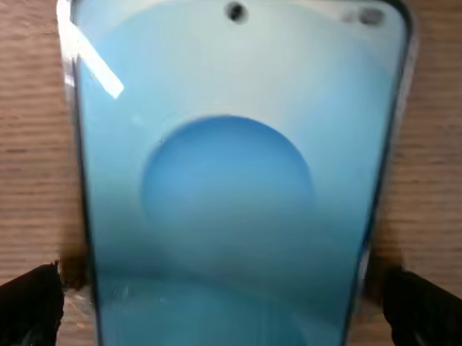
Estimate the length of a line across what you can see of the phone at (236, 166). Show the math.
Real size ≈ 7.2 cm
Edges: (80, 166), (385, 166)
Size in the image = 385 - 80 = 305 px
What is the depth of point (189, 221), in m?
0.08
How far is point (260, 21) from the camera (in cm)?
7.0
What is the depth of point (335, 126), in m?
0.08
